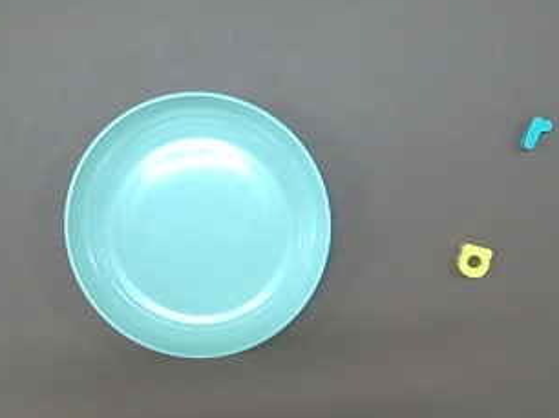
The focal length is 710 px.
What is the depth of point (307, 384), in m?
0.572
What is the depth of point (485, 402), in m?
0.578
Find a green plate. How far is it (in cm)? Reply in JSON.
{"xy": [196, 210], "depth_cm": 54.4}
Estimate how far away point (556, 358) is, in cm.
57.4
